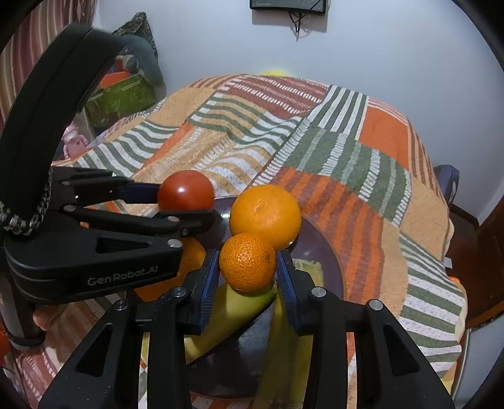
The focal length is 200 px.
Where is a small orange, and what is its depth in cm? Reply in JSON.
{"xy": [247, 261], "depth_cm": 10.5}
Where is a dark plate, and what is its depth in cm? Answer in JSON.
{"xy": [228, 372], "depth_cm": 10.4}
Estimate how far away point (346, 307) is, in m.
0.07
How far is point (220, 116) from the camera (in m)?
0.32
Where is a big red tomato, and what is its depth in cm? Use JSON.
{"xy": [186, 189], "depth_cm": 13.8}
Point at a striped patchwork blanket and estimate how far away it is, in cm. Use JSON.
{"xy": [354, 162], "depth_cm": 24.9}
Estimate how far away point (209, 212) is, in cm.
14.1
